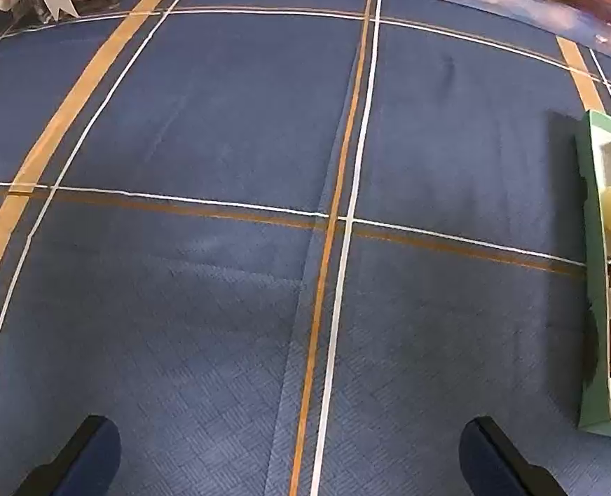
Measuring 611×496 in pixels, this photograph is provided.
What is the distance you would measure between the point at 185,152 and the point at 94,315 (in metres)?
0.12

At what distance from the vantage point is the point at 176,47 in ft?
1.11

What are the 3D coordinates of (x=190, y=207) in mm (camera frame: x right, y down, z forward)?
(-69, -26, 253)

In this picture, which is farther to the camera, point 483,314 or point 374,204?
point 374,204

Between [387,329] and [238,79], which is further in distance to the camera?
[238,79]

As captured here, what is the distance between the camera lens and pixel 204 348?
0.21 metres

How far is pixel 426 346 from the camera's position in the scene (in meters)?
0.21

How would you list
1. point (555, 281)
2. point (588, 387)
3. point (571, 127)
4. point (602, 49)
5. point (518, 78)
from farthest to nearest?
point (602, 49) > point (518, 78) > point (571, 127) > point (555, 281) > point (588, 387)

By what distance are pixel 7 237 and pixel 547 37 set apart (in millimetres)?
522

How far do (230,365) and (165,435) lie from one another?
0.05m

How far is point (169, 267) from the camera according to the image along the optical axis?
0.765 feet

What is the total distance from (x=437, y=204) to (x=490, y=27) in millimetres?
247

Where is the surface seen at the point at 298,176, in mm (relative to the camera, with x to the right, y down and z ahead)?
(-4, -45, 264)

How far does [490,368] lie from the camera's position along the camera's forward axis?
0.675 feet

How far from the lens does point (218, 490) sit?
176 millimetres

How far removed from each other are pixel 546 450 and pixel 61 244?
0.31 meters

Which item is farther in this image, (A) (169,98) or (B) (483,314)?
(A) (169,98)

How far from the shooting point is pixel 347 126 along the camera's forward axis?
28.5 cm

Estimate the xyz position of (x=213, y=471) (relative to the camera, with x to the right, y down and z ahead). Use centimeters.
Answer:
(-4.4, 10.5, 18.1)

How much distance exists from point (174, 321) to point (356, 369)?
0.321 ft

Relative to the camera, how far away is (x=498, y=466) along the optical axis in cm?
8.2

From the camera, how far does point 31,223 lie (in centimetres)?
25.1

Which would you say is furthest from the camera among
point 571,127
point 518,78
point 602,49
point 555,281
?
point 602,49
